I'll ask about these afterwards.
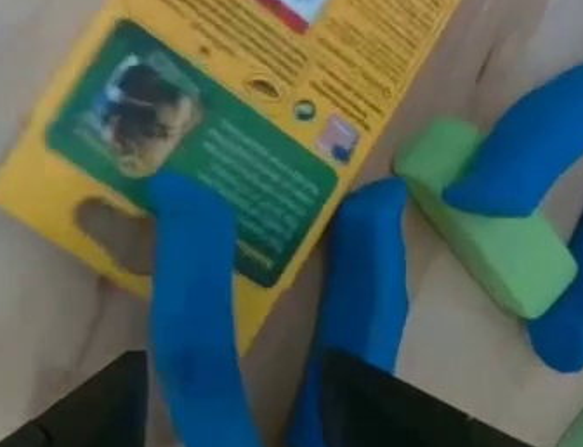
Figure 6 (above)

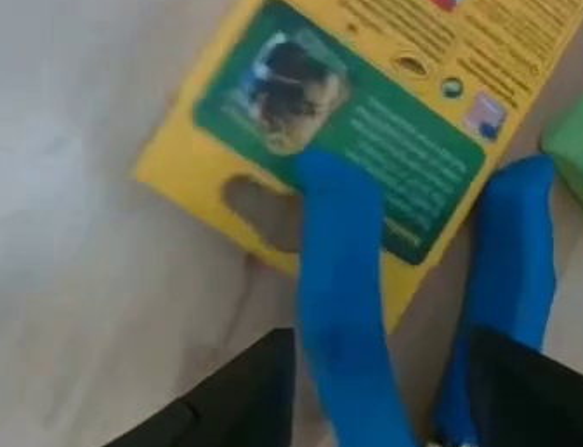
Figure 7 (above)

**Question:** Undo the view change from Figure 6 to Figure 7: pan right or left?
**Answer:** right

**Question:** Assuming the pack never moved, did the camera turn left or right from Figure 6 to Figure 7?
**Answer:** left

